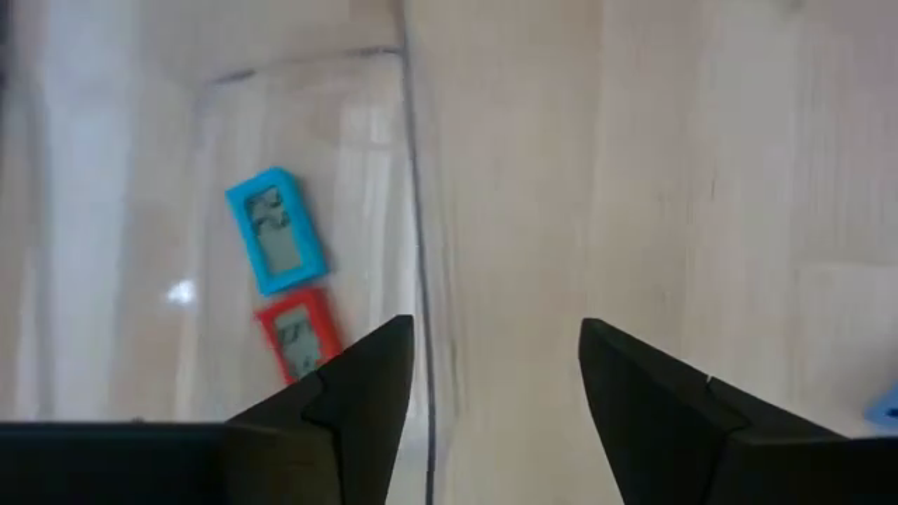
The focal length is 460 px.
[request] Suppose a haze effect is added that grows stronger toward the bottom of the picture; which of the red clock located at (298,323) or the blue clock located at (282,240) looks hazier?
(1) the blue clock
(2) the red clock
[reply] (2) the red clock
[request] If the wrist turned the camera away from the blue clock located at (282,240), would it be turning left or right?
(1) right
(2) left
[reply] (1) right
